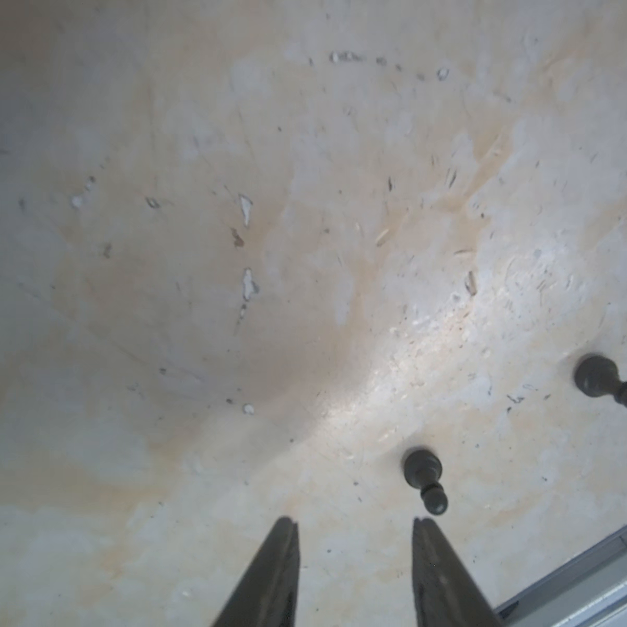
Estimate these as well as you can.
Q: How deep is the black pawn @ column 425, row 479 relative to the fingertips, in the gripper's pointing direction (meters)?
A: Roughly 0.033 meters
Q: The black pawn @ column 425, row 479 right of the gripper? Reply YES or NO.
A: YES
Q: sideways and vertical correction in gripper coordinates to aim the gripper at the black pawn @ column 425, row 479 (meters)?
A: Right by 0.031 meters, down by 0.021 meters
